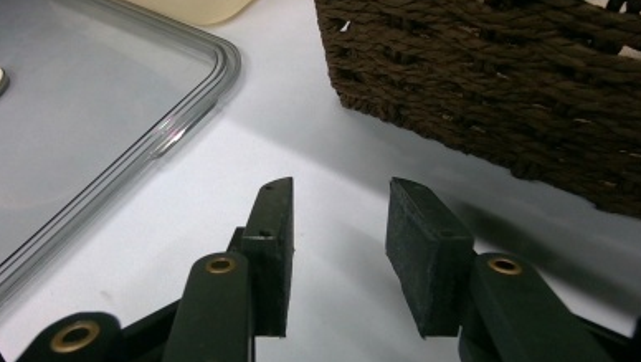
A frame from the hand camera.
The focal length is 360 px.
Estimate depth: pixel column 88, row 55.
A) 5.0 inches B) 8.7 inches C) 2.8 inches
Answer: B
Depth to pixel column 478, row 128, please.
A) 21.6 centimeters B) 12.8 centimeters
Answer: B
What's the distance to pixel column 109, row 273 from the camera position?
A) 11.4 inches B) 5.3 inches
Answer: B
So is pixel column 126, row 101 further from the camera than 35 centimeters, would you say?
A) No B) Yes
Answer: A
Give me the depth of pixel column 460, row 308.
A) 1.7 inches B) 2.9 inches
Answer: B
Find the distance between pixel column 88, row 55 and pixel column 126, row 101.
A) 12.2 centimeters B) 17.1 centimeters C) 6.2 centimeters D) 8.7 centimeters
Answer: C
